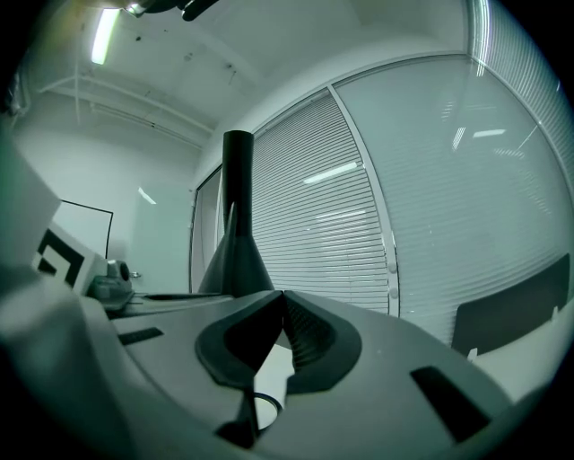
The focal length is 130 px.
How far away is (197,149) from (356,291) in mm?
3014

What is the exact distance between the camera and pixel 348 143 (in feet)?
1.93

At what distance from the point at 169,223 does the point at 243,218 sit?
2049 mm

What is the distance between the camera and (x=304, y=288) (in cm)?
61.7

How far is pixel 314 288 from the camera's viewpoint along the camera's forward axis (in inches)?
23.23

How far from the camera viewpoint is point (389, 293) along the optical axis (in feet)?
1.29

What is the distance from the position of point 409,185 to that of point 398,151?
16.7 centimetres

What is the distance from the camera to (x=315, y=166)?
0.69 meters

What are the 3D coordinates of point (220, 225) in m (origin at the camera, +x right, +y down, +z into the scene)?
(-0.605, -0.019, 1.146)

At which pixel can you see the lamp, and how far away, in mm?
[238,242], 185 mm

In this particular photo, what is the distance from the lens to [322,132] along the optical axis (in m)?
0.69

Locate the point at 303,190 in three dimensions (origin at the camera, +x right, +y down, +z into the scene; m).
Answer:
(0.086, -0.199, 0.709)

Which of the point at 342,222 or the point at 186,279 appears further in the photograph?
the point at 186,279

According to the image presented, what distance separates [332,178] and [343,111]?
1.406ft

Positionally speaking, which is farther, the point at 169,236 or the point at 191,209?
the point at 191,209

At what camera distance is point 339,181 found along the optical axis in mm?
598

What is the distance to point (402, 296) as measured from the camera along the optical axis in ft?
1.24

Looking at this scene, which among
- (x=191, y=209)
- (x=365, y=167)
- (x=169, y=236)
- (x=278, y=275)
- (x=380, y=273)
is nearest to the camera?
(x=380, y=273)
